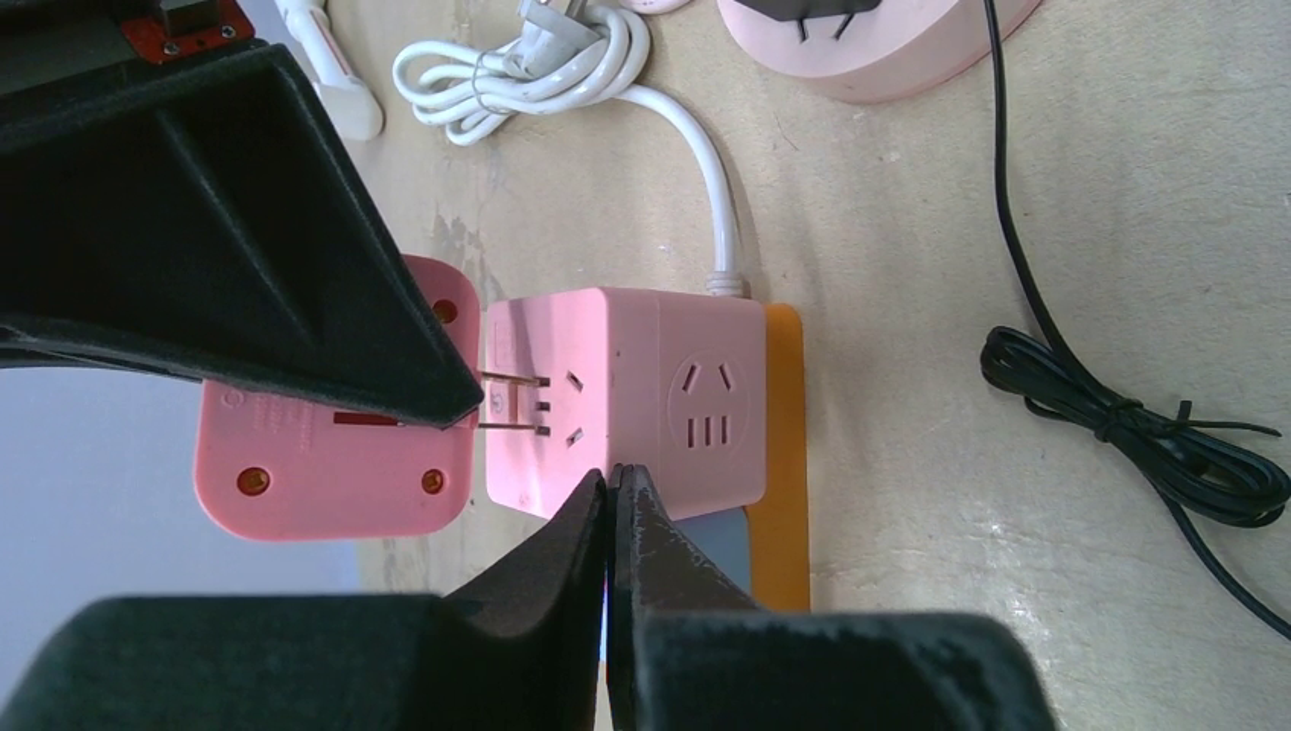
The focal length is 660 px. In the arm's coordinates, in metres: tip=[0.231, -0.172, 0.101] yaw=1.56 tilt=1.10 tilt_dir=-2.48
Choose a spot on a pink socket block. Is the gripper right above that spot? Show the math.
Pink socket block: pixel (647, 357)
Where the gripper would land: (714, 461)
Error right in the picture: about -0.005 m
Error up in the picture: about 0.027 m
Picture right, in the arm's axes = (cos(yaw), sin(yaw)) = (cos(1.56), sin(1.56)) = (0.011, 1.000)
Picture up, in the arm's axes = (-sin(yaw), cos(yaw)) = (-1.000, 0.011)
Move = error right * picture right + error up * picture up = -0.005 * (0.011, 1.000) + 0.027 * (-1.000, 0.011) = (-0.027, -0.005) m
New position = tip + move = (0.231, -0.172) + (-0.027, -0.005) = (0.204, -0.177) m
Distance to move = sqrt((-0.027)^2 + (-0.005)^2) = 0.027 m
Lined up (within 0.02 m)? 0.027 >= 0.02, so no
